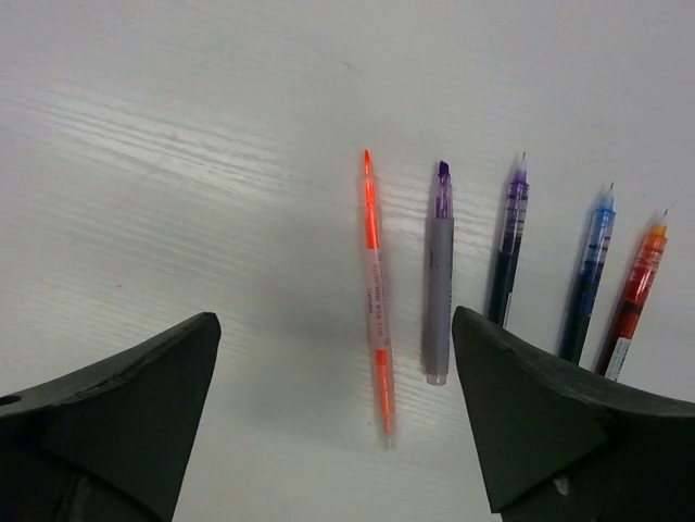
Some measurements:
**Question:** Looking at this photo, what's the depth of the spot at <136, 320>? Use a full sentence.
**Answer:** In this image, the depth of the spot at <136, 320> is roughly 0.200 meters.

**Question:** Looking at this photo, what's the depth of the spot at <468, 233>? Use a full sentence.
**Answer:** In this image, the depth of the spot at <468, 233> is roughly 0.203 meters.

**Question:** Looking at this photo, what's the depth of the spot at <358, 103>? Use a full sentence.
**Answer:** In this image, the depth of the spot at <358, 103> is roughly 0.192 meters.

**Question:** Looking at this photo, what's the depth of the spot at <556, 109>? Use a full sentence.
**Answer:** In this image, the depth of the spot at <556, 109> is roughly 0.197 meters.

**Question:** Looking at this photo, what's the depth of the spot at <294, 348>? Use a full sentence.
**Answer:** In this image, the depth of the spot at <294, 348> is roughly 0.206 meters.

